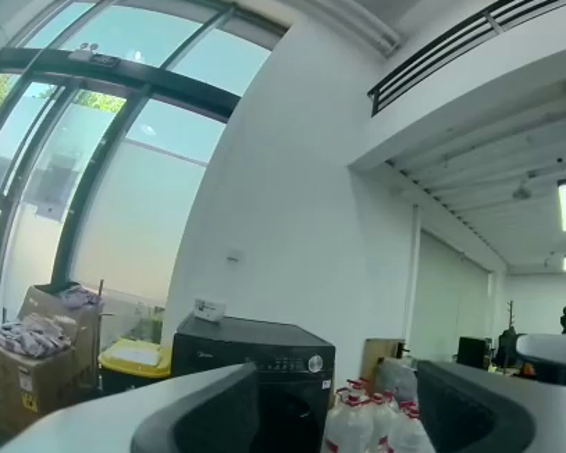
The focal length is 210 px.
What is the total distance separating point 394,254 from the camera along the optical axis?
2.12 meters

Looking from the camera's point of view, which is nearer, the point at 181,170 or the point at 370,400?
the point at 370,400

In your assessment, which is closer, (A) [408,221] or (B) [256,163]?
(B) [256,163]

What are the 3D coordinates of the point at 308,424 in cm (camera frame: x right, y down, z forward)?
(5.0, 77.3, 61.0)

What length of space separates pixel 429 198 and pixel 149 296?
3.31m

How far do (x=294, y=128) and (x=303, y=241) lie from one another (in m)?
1.08

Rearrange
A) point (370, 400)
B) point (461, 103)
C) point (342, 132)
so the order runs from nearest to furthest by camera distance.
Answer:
point (370, 400), point (461, 103), point (342, 132)

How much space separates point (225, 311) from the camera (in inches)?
56.92

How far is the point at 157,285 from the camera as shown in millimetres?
1644

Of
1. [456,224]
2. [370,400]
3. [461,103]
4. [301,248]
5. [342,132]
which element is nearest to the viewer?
[370,400]

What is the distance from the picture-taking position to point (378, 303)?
1.91 meters

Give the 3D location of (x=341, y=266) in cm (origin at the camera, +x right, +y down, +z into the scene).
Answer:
(52.7, 36.1, 184.5)

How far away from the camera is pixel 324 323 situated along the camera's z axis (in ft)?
5.46

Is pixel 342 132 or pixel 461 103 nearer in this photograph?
pixel 461 103

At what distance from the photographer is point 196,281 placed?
1439 millimetres

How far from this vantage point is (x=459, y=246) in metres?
2.78

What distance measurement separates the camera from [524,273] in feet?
9.68

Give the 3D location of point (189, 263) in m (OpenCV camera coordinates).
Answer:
(-0.647, 0.236, 1.443)

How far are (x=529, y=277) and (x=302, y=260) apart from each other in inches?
235.14

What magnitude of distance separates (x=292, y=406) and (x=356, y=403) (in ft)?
1.65

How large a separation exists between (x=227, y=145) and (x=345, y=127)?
130.8cm

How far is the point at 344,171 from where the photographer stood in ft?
6.83

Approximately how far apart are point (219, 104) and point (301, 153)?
1.01 m
